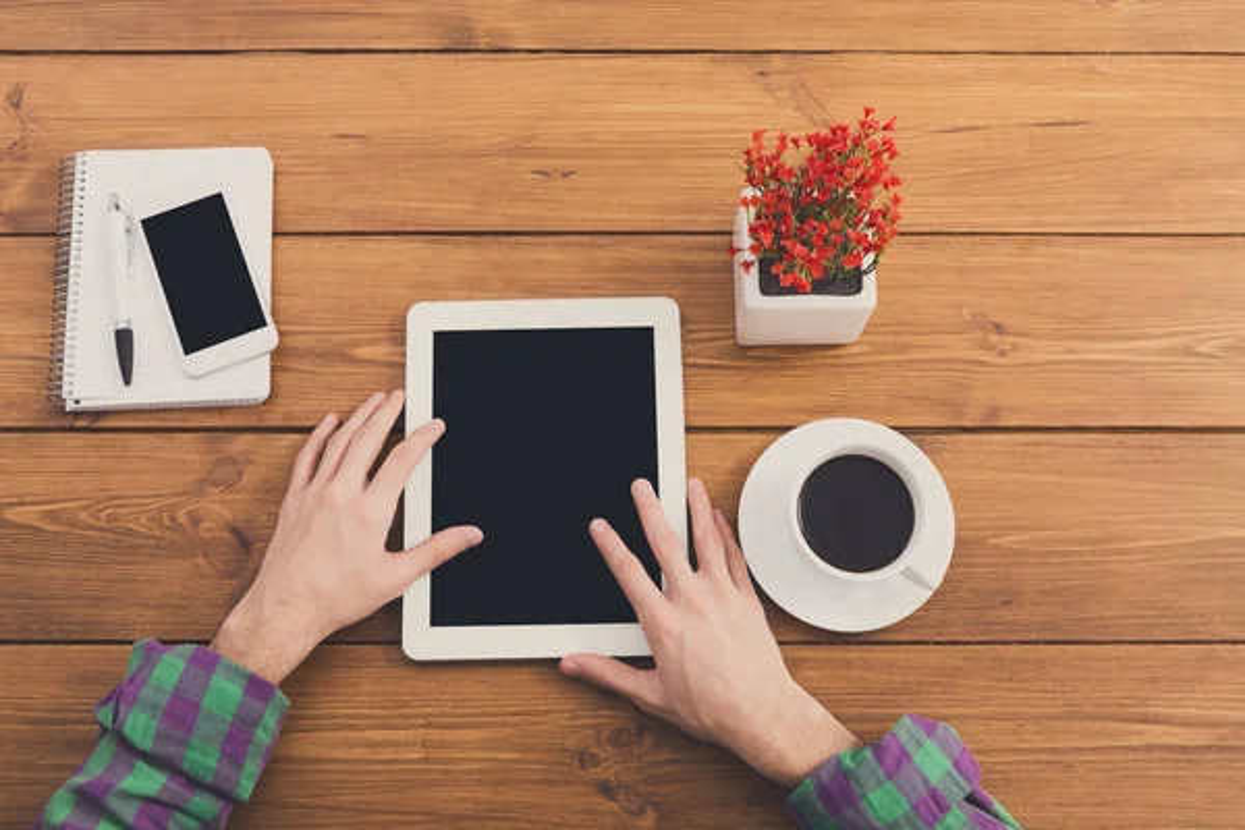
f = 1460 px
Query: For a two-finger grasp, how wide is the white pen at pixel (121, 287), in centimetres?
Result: That'd be about 1.1 centimetres.
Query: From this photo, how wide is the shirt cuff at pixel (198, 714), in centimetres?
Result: I'd put it at 10.2 centimetres.
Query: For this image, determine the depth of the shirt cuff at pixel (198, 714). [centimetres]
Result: Approximately 91.4 centimetres.
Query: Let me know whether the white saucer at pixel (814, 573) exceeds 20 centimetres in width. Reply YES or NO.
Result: NO
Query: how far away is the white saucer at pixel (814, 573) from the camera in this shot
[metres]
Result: The depth is 0.949 metres.
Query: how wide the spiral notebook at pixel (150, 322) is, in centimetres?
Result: The spiral notebook at pixel (150, 322): about 15.1 centimetres.
